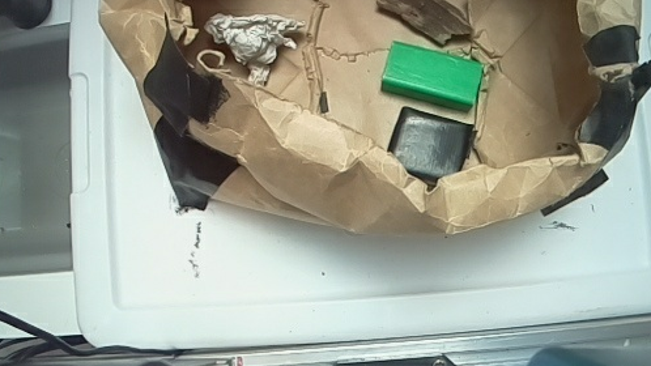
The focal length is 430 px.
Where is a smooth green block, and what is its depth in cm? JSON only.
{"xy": [433, 75], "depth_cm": 27.1}
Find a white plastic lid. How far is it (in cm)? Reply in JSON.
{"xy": [375, 275], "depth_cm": 28.5}
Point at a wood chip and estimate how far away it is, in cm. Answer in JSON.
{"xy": [422, 8], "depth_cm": 27.6}
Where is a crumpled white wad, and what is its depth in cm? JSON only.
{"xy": [254, 37], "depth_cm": 26.5}
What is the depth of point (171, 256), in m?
0.29
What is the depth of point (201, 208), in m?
0.29
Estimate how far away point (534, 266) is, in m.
0.29
